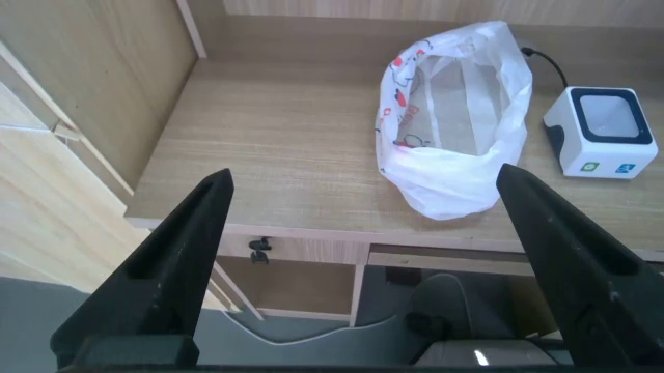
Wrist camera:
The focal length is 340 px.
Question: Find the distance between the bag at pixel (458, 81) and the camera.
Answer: It's 57.4 cm away.

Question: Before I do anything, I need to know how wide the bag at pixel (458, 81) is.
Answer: Approximately 21.1 cm.

